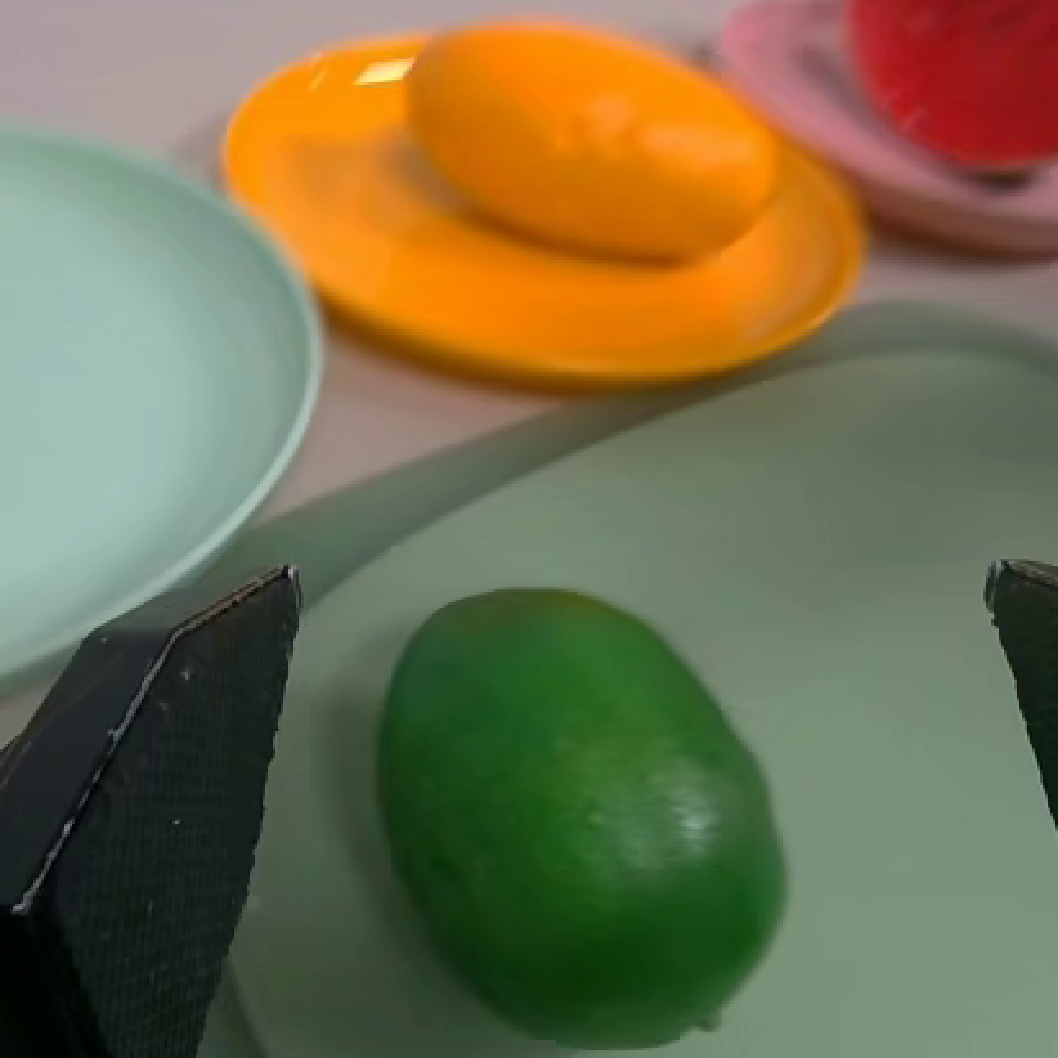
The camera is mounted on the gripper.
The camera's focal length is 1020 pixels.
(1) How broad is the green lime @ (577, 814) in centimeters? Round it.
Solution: About 5cm
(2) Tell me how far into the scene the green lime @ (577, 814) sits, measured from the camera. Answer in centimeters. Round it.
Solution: About 14cm
